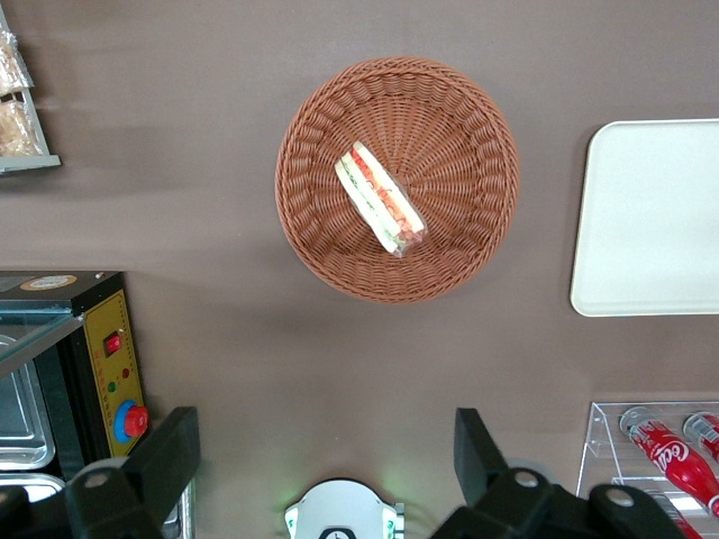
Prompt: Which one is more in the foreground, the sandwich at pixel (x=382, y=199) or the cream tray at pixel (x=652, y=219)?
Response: The sandwich

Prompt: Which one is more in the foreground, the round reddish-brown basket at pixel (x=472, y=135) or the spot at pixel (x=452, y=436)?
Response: The round reddish-brown basket at pixel (x=472, y=135)

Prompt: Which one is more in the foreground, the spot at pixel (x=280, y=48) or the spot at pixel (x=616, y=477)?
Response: The spot at pixel (x=280, y=48)

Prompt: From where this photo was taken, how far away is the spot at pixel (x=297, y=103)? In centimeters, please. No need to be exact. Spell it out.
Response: Fifty-five centimetres

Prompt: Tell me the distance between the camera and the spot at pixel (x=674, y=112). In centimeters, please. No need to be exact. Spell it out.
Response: Fifty-five centimetres

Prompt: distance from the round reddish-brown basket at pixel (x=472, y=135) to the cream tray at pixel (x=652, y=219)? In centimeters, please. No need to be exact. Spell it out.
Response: Twenty-eight centimetres

